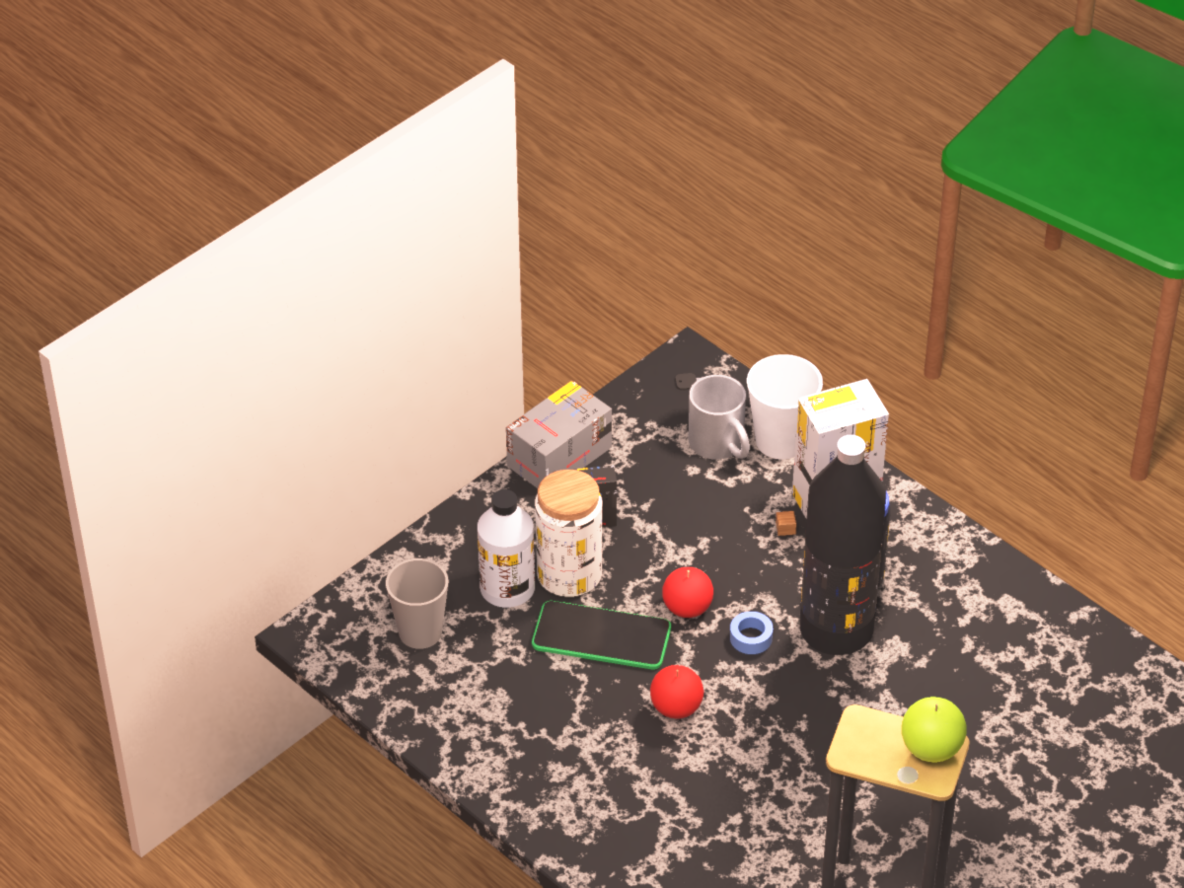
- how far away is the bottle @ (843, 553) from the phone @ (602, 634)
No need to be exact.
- Roughly 0.3 m
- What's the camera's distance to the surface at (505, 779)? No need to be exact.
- Roughly 3.5 m
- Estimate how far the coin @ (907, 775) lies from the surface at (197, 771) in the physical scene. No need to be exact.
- Roughly 1.5 m
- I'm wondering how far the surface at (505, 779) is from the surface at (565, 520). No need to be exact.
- Roughly 0.3 m
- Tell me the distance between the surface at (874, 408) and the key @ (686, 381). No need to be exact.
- Roughly 0.3 m
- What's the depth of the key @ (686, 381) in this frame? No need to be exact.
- Roughly 3.9 m
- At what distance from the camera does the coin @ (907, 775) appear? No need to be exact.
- Roughly 3.2 m
